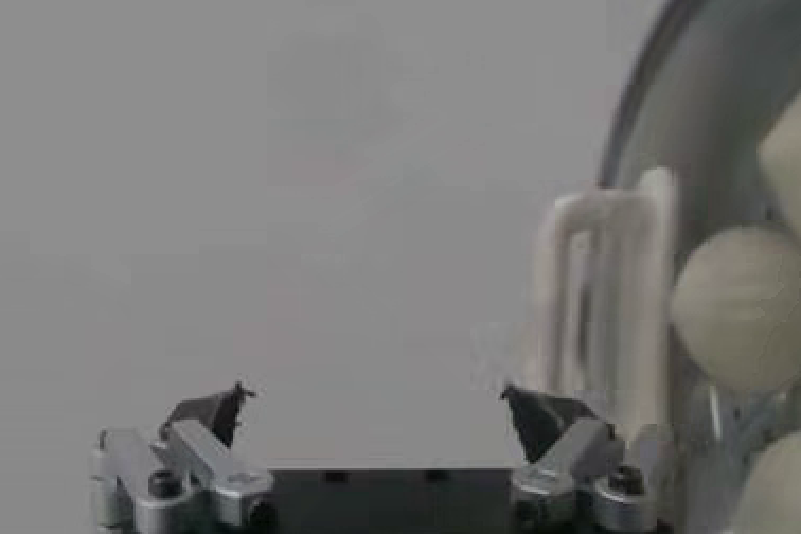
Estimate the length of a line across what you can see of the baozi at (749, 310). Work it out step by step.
Physical span ≈ 7.3 cm
Edges: (749, 227), (749, 390)
Span in pixels = 390 - 227 = 163 px
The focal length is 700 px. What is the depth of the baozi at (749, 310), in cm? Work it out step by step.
Distance = focal length · physical span / span in pixels = 700 · 7.3 / 163 = 31.3 cm
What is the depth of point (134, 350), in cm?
58.2
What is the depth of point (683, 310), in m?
0.32
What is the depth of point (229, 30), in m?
0.60
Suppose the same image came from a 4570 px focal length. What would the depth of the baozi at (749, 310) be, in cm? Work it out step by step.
Distance = focal length · physical span / span in pixels = 4570 · 7.3 / 163 = 204.7 cm
